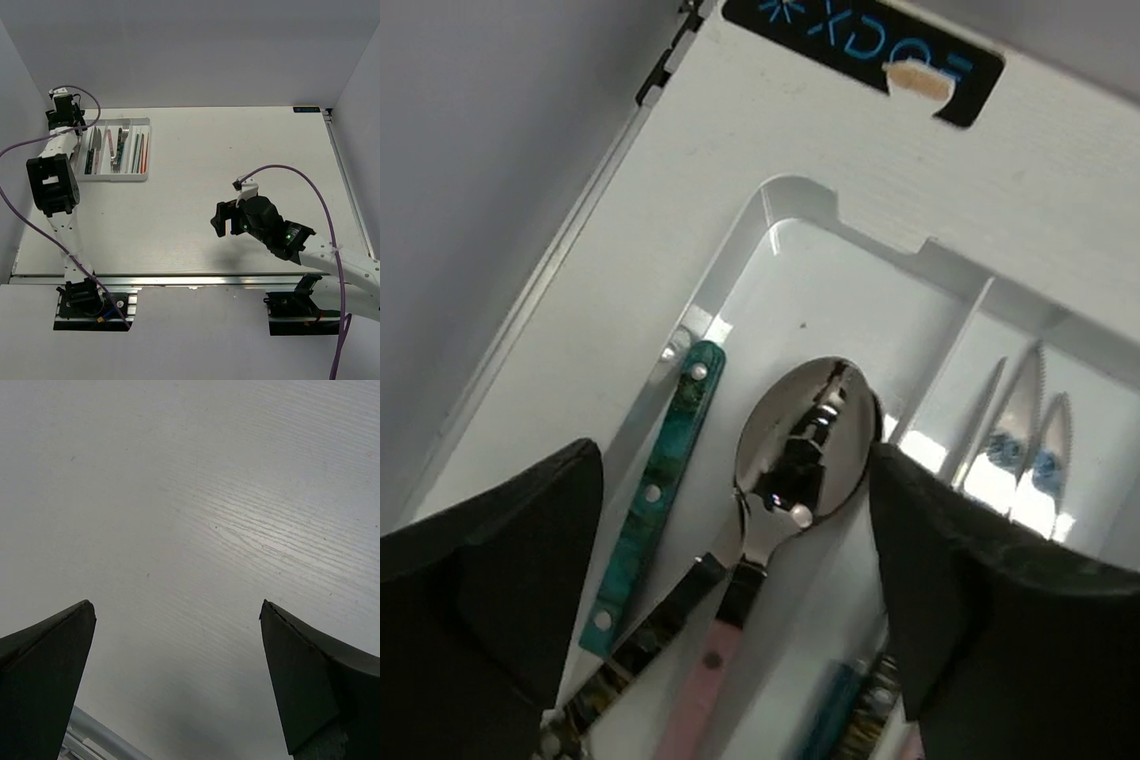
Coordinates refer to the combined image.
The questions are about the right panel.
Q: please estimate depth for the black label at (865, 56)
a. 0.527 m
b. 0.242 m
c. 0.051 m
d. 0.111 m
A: b. 0.242 m
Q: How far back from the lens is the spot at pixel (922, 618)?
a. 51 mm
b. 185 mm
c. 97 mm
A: c. 97 mm
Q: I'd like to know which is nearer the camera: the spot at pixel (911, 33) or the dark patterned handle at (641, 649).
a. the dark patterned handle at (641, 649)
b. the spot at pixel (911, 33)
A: a. the dark patterned handle at (641, 649)
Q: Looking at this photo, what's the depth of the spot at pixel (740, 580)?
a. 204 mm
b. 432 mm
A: a. 204 mm
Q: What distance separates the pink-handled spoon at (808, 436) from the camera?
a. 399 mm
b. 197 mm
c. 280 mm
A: b. 197 mm
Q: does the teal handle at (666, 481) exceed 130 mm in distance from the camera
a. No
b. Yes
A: b. Yes
